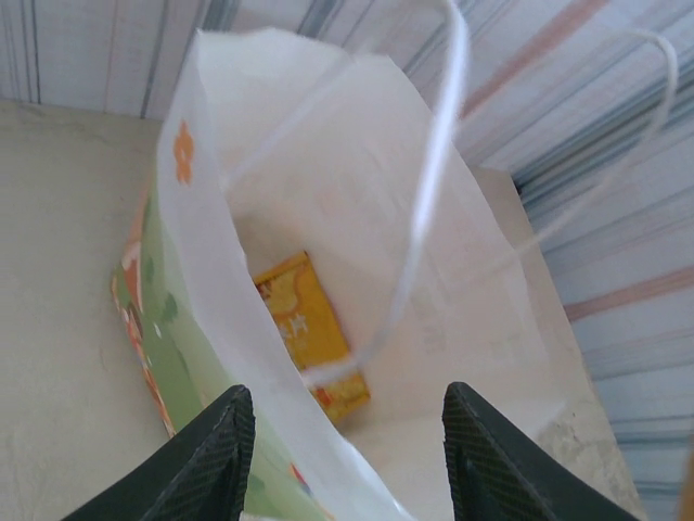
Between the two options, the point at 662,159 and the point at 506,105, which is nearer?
the point at 506,105

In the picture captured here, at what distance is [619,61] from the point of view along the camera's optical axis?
545 mm

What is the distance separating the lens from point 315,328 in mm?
346

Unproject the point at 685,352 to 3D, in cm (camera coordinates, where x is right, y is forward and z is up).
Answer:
(51.7, 62.9, -14.2)

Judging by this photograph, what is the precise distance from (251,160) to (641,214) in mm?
664

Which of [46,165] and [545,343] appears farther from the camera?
[545,343]

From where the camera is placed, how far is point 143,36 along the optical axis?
35.2 cm

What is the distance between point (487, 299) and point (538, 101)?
1.522ft

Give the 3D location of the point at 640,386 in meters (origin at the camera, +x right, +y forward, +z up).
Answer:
(0.483, 0.678, -0.209)

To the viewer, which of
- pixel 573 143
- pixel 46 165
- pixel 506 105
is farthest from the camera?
pixel 573 143

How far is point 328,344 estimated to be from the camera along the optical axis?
1.126 feet

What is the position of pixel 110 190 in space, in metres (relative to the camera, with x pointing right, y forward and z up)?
(-0.217, 0.391, 0.063)

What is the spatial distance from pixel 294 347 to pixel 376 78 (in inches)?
8.39

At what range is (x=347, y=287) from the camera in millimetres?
337

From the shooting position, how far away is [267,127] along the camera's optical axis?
0.259 m

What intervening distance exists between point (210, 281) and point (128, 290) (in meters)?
0.140

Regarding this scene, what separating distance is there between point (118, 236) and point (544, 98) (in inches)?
22.24

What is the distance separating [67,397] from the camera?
31.5 centimetres

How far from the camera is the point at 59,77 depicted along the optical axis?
1.210 feet

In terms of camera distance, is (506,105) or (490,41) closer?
(490,41)

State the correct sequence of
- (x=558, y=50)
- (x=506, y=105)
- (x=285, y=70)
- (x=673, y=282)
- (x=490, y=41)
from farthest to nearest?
(x=673, y=282), (x=506, y=105), (x=558, y=50), (x=490, y=41), (x=285, y=70)

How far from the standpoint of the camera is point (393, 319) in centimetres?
30.5

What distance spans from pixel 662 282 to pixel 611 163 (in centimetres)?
21.0
